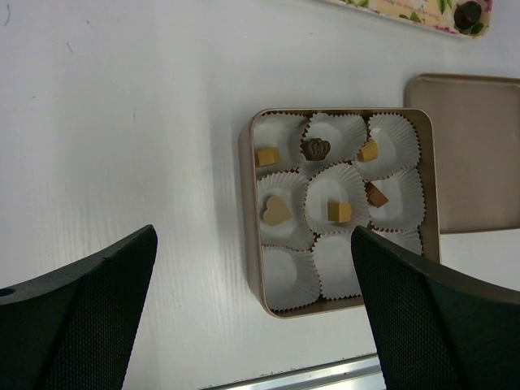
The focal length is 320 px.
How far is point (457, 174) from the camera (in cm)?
38.1
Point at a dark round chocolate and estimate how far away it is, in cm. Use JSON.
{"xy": [468, 14], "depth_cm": 36.7}
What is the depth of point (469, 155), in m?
0.39
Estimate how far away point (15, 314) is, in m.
0.06
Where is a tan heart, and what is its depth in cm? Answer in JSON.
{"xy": [277, 214], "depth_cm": 31.6}
